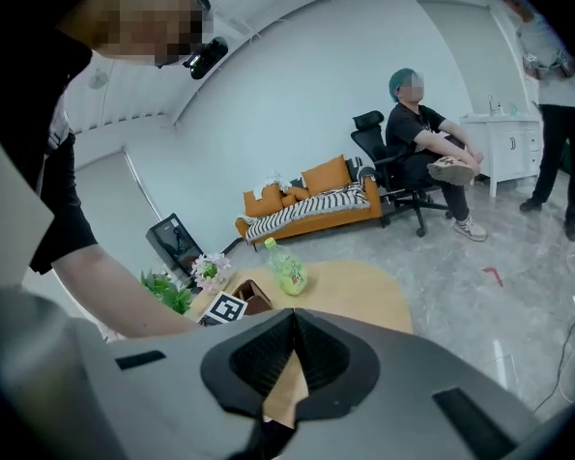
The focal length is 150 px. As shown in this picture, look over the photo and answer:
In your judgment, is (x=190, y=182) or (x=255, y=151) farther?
(x=190, y=182)

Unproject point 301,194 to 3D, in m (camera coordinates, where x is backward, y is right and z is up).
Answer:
(-1.769, 0.176, 0.434)

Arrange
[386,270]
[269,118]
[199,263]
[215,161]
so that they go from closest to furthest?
[199,263]
[386,270]
[269,118]
[215,161]

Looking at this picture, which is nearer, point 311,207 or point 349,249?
point 349,249

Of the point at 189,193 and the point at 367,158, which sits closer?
the point at 367,158

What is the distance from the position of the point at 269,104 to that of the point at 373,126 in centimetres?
124.9

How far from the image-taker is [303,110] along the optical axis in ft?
4.721

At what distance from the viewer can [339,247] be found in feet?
4.258

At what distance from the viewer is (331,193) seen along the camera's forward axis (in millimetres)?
1457

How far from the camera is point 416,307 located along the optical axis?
51.9 centimetres

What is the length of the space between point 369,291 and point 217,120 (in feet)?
8.772

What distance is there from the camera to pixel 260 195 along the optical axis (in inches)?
71.63

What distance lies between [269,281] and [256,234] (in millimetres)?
1244

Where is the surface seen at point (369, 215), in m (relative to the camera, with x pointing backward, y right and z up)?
(-1.159, 0.706, 0.134)

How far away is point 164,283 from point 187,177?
2.387 metres

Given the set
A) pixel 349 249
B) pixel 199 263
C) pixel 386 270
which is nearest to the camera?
pixel 199 263

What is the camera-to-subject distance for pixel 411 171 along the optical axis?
804 mm

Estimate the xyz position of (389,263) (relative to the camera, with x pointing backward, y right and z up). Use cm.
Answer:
(-86.0, 70.0, -22.4)

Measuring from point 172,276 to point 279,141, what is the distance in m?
2.391

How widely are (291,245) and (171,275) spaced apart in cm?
180.1

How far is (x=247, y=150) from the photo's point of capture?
1.937 meters

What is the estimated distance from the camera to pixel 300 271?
455mm

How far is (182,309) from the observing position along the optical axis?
0.478 m
